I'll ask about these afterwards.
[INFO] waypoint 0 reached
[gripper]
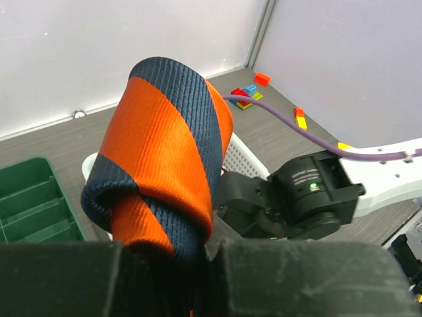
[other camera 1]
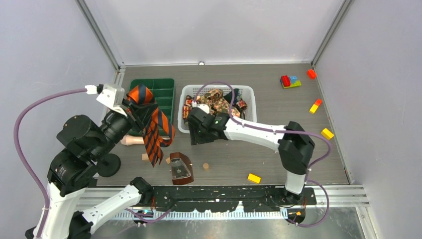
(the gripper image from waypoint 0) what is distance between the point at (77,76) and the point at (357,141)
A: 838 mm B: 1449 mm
A: 838 mm
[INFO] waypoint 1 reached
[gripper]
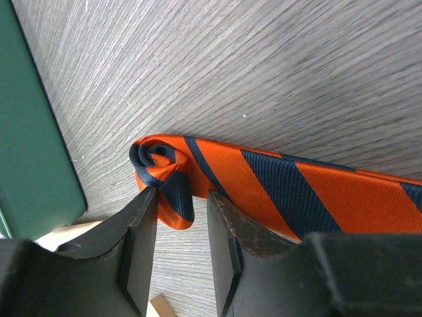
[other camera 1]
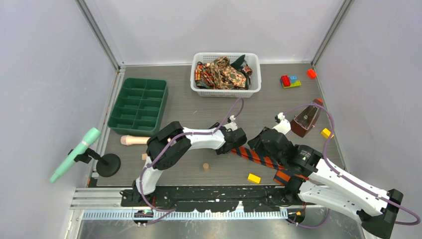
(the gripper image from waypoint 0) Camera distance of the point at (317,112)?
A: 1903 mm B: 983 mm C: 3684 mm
B: 983 mm
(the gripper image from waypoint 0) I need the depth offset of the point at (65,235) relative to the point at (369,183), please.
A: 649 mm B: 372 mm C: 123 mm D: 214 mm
D: 214 mm
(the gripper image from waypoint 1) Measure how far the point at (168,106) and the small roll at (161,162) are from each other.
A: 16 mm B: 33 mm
B: 33 mm
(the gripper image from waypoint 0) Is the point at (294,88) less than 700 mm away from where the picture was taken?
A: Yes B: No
B: No
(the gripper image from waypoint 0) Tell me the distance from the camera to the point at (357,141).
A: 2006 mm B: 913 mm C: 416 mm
B: 913 mm
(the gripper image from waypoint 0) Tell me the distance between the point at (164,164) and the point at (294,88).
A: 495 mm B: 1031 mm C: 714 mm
B: 1031 mm
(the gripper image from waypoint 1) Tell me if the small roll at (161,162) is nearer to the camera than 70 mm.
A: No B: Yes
A: No
